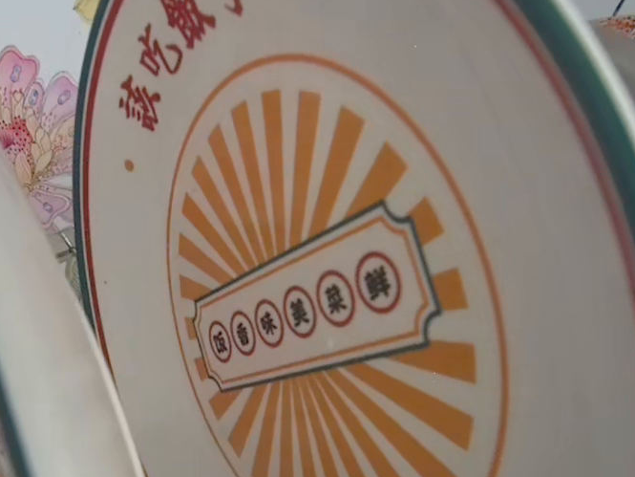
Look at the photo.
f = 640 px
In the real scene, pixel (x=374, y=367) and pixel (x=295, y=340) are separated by 2.7 cm, point to point.
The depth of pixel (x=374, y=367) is 15.0 cm.
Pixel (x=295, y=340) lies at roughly 17.0 cm from the camera.
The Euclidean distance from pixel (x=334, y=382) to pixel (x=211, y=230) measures 5.9 cm.
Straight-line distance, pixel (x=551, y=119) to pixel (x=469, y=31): 1.9 cm.
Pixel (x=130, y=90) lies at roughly 19.4 cm from the camera.
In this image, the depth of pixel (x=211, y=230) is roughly 19.2 cm.
